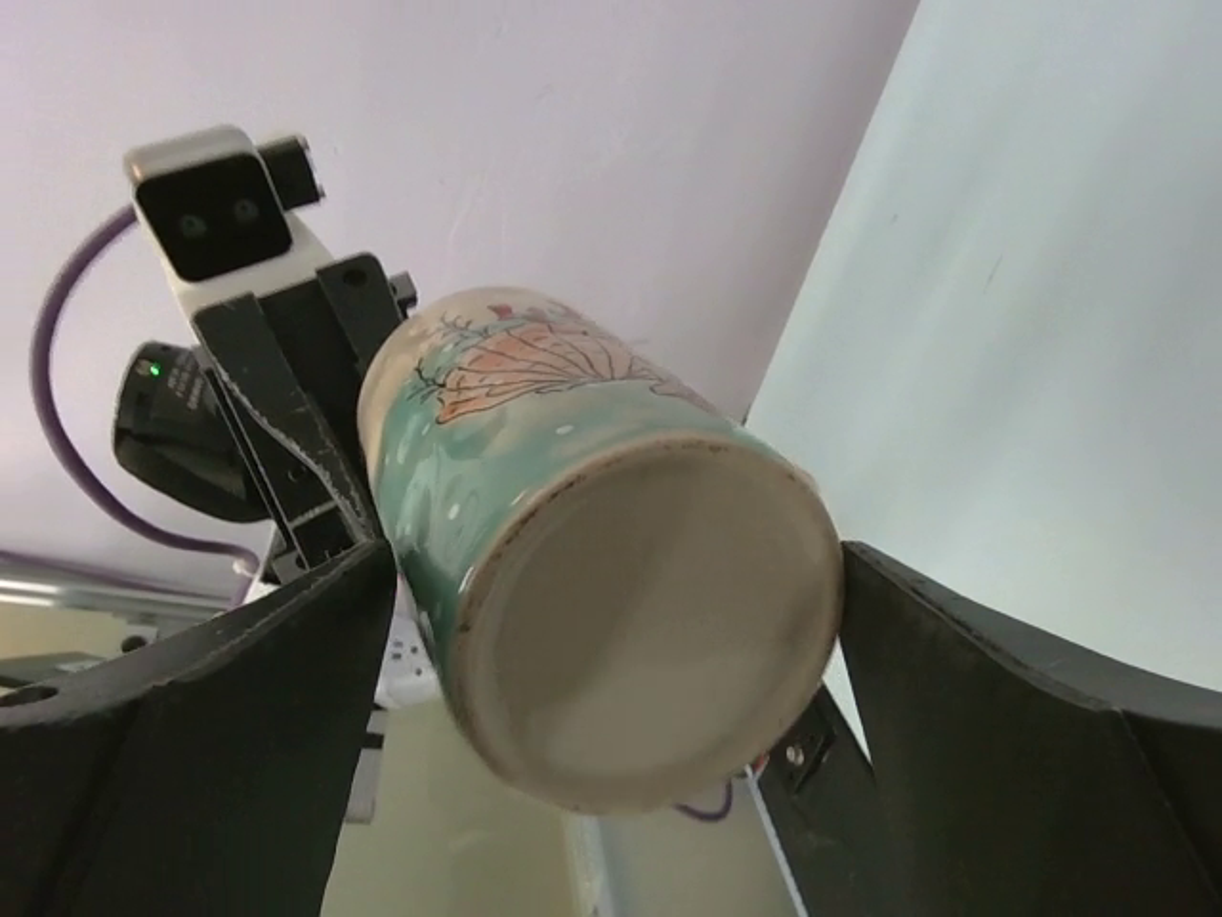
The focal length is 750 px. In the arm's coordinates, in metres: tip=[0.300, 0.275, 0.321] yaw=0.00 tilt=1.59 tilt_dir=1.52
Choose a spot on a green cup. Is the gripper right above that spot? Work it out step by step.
Green cup: at (621, 568)
Spot straight below the gripper: right of the image
Offset right in the image ≈ 0.022 m (as if seen from straight overhead; perspective puts the point's pixel left of the landing spot)
Offset up in the image ≈ -0.021 m
Image right, in the arm's axes = (cos(yaw), sin(yaw)) = (cos(0.00), sin(0.00)) = (1.000, 0.000)
Image up, in the arm's axes = (-sin(yaw), cos(yaw)) = (0.000, 1.000)
Move = offset right * image right + offset up * image up = 0.022 * (1.000, 0.000) + (-0.021) * (0.000, 1.000) = (0.022, -0.021) m
Target = tip + move = (0.300, 0.275) + (0.022, -0.021) = (0.322, 0.254) m
Length of the move = sqrt(0.022^2 + (-0.021)^2) = 0.030 m
Lined up (within 0.02 m)? 0.030 >= 0.02, so no
